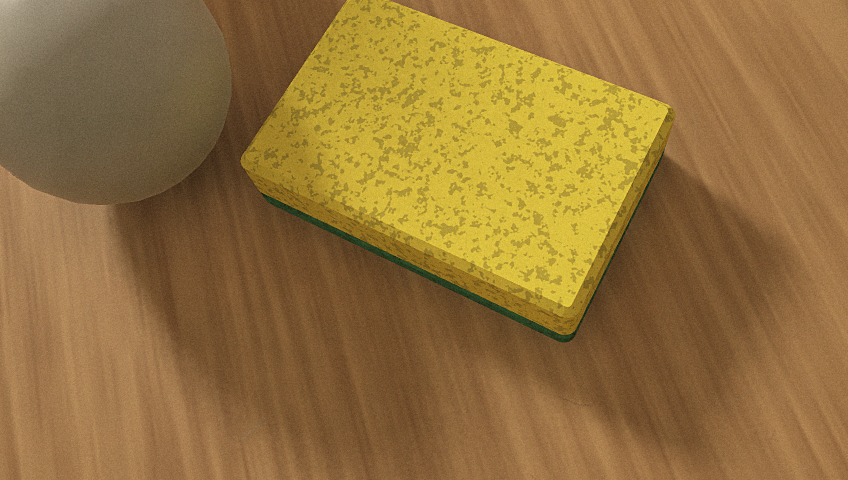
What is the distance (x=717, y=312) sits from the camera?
0.672 ft

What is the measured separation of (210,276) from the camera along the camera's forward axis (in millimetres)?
225

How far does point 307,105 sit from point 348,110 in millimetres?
11

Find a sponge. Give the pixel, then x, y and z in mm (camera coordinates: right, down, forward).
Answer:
(462,160), at (10, -20, 203)

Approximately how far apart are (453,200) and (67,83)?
9.1 cm

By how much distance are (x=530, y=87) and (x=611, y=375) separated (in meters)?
0.07

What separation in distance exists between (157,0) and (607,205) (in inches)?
4.59

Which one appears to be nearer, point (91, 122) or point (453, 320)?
point (91, 122)

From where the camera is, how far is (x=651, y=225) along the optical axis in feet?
0.71

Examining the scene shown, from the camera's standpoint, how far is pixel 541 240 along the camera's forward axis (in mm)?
192

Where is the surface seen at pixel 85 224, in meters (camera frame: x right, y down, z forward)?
(-0.098, -0.004, 0.236)

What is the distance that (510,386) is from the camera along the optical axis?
0.20 metres

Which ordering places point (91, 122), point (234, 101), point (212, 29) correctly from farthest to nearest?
point (234, 101)
point (212, 29)
point (91, 122)

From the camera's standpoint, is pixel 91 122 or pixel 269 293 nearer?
pixel 91 122

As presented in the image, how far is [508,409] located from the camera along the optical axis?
0.20 m

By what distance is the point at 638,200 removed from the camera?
0.683 feet

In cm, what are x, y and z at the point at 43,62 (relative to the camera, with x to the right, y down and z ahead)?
(-8.4, -3.9, 18.1)

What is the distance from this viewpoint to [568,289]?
0.19 meters
